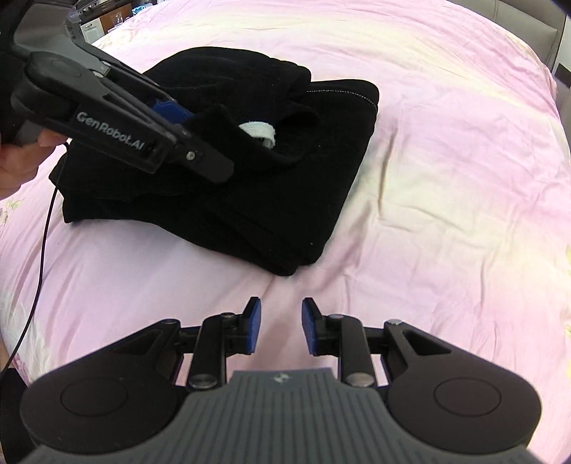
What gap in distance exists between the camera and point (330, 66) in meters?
0.378

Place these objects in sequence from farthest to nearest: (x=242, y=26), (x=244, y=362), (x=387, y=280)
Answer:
1. (x=242, y=26)
2. (x=387, y=280)
3. (x=244, y=362)

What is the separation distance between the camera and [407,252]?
0.218m

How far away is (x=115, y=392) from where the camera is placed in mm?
46

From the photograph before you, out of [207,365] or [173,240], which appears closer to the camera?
[207,365]

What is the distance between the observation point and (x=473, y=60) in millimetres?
419

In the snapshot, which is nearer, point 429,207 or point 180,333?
point 180,333

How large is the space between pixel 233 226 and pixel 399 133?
0.233 metres

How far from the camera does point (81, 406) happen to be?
0.124 ft

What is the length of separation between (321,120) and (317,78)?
159mm

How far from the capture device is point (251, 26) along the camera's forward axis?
1.707 feet

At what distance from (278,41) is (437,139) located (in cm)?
38.8

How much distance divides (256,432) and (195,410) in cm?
1.4

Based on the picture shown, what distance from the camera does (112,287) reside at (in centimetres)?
21.1

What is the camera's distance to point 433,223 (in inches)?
9.08

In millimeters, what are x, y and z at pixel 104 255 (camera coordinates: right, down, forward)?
(-181, 16, 229)

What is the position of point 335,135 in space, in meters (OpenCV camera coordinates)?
(0.056, -0.106, 0.252)

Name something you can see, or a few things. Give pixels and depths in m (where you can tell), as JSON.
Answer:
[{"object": "thin black cable", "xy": [43, 257]}, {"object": "pants", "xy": [249, 186], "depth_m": 0.224}]
